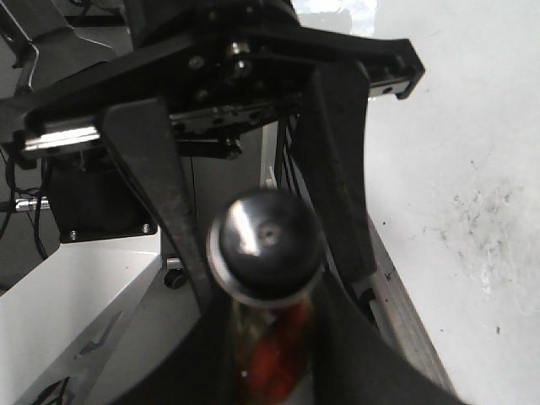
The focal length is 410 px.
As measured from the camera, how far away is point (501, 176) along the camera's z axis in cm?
26.5

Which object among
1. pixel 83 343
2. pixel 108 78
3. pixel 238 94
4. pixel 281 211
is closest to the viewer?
pixel 281 211

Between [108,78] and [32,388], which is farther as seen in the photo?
[32,388]

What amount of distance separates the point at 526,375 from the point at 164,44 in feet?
0.734

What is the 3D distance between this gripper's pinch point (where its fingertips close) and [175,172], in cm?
5.2

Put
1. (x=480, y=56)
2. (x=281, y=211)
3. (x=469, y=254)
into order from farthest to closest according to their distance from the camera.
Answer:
(x=480, y=56) → (x=469, y=254) → (x=281, y=211)

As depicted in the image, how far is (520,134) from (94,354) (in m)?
0.453

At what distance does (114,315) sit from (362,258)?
0.366 m

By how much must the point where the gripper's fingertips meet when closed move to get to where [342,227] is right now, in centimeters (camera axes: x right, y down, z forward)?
(2.3, -2.0, 2.5)

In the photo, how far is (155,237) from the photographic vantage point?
0.441m

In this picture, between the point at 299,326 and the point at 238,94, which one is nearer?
the point at 299,326

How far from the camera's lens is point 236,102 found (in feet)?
0.528

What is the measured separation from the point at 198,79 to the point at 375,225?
21.1 centimetres

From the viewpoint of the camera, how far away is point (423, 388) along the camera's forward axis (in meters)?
0.062

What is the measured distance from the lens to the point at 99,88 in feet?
0.437

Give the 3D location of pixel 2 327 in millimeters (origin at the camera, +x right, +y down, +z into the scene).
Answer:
(-259, 128, 398)

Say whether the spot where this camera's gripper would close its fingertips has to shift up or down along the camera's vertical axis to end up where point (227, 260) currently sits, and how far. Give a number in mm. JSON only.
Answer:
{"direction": "up", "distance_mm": 20}

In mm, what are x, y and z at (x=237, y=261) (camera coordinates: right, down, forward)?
(-6, 12, 74)

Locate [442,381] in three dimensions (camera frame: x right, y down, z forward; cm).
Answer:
(9.4, 10.4, 23.0)

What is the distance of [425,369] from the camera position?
0.779 ft

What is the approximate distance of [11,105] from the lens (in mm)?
137

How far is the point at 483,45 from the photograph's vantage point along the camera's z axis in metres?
0.328

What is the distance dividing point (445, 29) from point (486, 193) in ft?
0.586

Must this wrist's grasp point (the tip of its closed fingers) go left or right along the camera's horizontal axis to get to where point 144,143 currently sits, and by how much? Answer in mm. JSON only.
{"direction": "left", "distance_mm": 42}

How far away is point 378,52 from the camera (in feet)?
0.536

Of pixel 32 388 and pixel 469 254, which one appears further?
pixel 32 388

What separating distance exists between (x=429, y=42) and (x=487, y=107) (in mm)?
110
